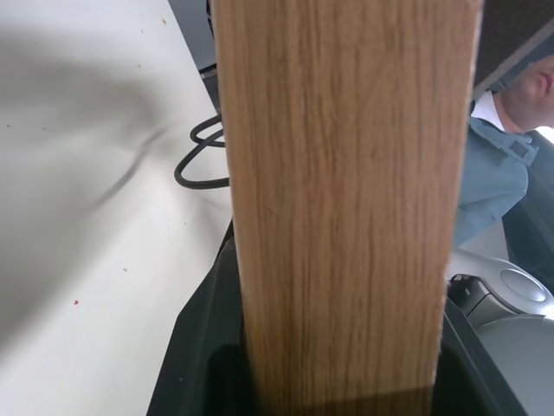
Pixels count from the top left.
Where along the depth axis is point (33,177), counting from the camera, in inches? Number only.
6.8
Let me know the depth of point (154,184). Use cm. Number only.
27.9
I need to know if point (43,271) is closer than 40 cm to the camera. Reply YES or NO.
YES
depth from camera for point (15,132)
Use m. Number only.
0.169
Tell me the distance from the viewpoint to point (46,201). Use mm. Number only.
176
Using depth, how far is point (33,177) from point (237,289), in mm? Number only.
160
